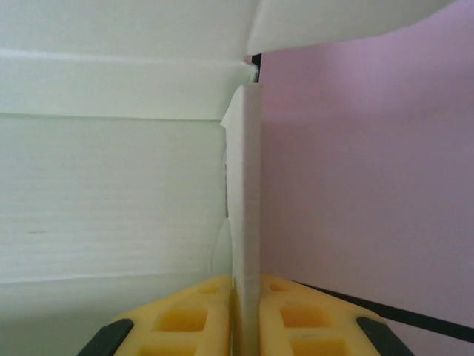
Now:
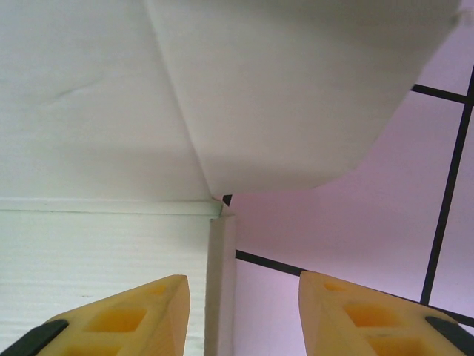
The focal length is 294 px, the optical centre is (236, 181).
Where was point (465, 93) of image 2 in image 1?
out of view
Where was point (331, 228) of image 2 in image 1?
[386, 233]
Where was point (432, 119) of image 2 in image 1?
out of view
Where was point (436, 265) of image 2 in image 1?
out of view
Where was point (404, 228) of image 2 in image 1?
out of view
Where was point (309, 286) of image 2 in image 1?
on the gripper
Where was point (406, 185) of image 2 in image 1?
out of view
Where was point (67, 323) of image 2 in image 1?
on the gripper
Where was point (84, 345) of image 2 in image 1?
on the gripper
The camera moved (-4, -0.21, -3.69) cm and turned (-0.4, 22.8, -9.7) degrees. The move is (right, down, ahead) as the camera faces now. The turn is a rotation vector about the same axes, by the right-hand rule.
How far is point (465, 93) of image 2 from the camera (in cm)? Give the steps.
Match in image 1: out of view, so can't triangulate
Depth ~ 14.0 cm
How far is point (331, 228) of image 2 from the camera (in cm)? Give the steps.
Match in image 1: (386, 233)
Lens distortion: small
Without the rotation = (386, 233) rotated by (0.4, -22.8, 9.7) degrees = (249, 238)
Parallax in x = 249 - 331 = -82 px
Pixels from centre = 249 - 236 = 13 px
Depth = (focal length * move right - pixels from centre * move ahead) / parallax = (294 * (-4) - 13 * (-3.69)) / (-82) = (-1176 - (-47.97)) / (-82) = -1128.03 / (-82) = 13.8 cm
